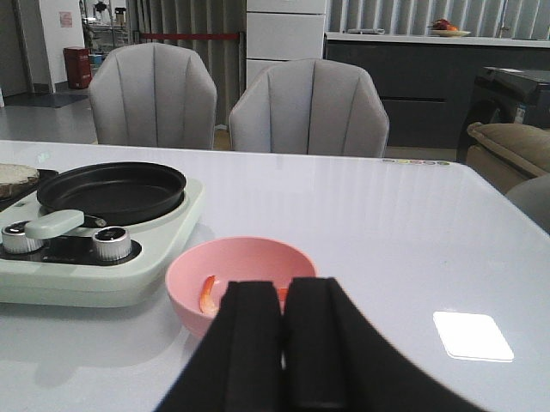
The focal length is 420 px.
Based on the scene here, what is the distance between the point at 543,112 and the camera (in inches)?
63.12

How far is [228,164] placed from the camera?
0.835m

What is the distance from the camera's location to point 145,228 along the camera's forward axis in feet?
1.453

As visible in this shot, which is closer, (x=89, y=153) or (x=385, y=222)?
(x=385, y=222)

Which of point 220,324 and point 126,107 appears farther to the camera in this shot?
point 126,107

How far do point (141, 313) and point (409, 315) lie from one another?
0.858 feet

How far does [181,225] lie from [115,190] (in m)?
0.143

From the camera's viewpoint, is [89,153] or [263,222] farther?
[89,153]

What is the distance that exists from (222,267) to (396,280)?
7.85 inches

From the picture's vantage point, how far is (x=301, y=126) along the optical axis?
1.351 meters

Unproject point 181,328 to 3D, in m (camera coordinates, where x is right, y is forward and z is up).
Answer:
(-0.084, 0.391, -0.122)

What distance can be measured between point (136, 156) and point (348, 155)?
0.666 metres

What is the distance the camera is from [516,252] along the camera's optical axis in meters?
0.546

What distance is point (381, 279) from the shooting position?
47.8 cm

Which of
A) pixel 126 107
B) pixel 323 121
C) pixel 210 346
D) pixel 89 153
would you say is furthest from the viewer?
pixel 126 107

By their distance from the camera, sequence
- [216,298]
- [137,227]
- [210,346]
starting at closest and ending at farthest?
[210,346] → [216,298] → [137,227]

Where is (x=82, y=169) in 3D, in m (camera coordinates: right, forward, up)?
(-0.247, 0.551, 0.035)

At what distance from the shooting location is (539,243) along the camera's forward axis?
572mm

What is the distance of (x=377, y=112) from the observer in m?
1.210

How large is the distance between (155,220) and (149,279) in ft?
0.314

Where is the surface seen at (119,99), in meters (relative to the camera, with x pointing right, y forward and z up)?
(-0.607, 1.689, 0.382)

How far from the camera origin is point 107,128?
5.447ft

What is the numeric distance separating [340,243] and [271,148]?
0.834 metres
